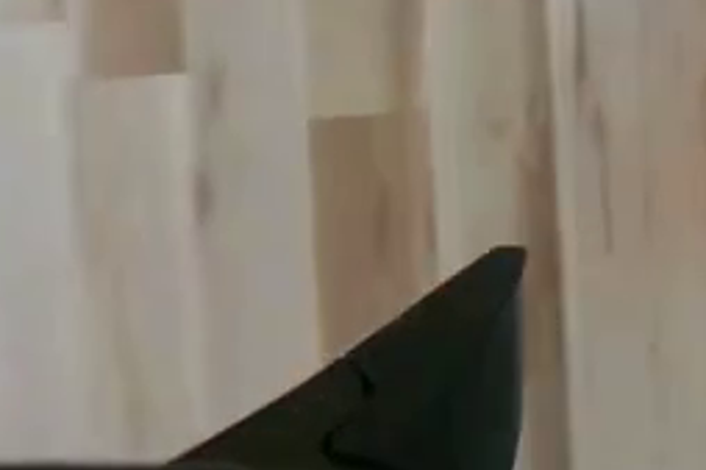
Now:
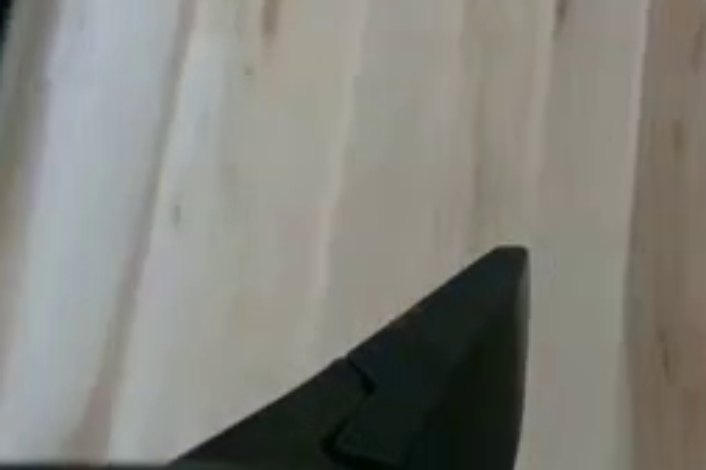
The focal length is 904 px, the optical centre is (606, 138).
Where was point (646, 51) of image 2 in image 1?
[315, 240]
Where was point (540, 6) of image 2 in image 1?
[172, 196]
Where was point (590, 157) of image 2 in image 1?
[266, 386]
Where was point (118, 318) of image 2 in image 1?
out of view
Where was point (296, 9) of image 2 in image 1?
out of view
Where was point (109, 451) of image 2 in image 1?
out of view
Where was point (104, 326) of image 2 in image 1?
out of view
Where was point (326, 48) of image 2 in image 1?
out of view
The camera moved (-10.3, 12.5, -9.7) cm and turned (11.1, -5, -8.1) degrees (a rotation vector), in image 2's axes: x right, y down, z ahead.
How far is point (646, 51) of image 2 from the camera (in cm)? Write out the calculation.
In image 1: (315, 240)
Lens distortion: small
With the camera's turn undone = (315, 240) rotated by (-11.1, 5, 8.1) degrees = (367, 380)
Disparity in y = 380 - 51 = 329 px
Pixels from centre = 380 - 138 = 242 px
Depth = (focal length × move down - pixels from centre × move ahead) / disparity = (904 × 12.5 - 242 × (-9.7)) / 329 = (11300 - (-2347.4)) / 329 = 13647.4 / 329 = 41.5 cm
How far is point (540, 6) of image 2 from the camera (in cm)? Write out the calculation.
In image 1: (172, 196)
Lens distortion: small
With the camera's turn undone = (172, 196) rotated by (-11.1, 5, 8.1) degrees = (240, 314)
Disparity in y = 314 - 6 = 308 px
Pixels from centre = 314 - 138 = 176 px
Depth = (focal length × move down - pixels from centre × move ahead) / disparity = (904 × 12.5 - 176 × (-9.7)) / 308 = (11300 - (-1707.2)) / 308 = 13007.2 / 308 = 42.2 cm
